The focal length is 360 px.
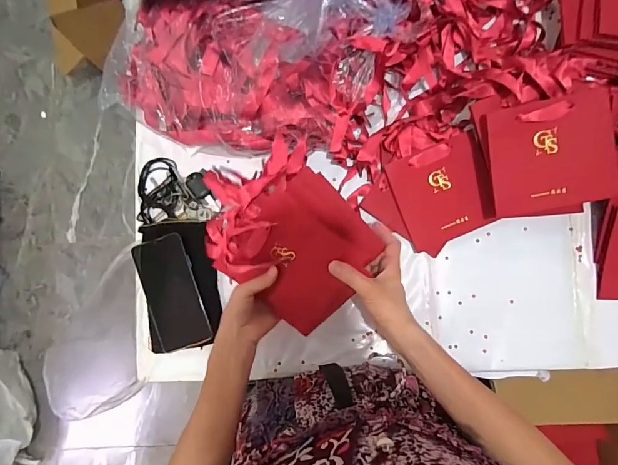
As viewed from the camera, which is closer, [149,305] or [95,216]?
[149,305]

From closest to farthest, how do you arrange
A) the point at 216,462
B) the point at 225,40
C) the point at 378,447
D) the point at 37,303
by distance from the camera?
the point at 378,447
the point at 216,462
the point at 225,40
the point at 37,303

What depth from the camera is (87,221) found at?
1.448 m

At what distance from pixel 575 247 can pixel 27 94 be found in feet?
6.071

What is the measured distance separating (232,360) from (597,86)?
1.932 feet

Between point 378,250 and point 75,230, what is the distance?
1.403 metres

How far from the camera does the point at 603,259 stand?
516 mm

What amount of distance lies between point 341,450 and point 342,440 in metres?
0.012

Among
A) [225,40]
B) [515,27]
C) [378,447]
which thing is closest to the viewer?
[378,447]

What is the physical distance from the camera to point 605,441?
0.808 m

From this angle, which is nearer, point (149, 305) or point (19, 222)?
point (149, 305)

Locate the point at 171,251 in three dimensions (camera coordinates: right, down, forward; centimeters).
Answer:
(-20.5, 2.9, 54.4)

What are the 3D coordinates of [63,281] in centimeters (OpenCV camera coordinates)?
(-96.6, 19.5, 143.8)

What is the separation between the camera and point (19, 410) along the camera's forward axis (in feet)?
4.349

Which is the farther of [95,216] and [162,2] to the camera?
[95,216]

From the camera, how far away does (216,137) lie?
550mm

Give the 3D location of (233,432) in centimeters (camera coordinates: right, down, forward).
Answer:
(-8.7, 23.1, 41.8)

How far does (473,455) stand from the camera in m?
0.286

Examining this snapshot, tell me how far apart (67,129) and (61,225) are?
0.409 metres

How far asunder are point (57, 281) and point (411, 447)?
157.0cm

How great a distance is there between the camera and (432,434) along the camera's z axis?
300 millimetres

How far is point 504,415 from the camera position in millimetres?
376

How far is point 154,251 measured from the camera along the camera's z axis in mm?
546
